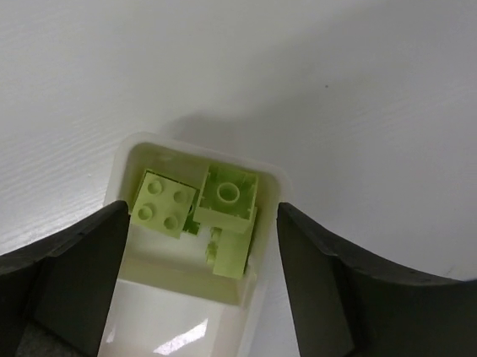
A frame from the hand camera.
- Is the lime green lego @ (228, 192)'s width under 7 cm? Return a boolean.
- true
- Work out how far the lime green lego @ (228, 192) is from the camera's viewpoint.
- It's about 18.7 cm away.
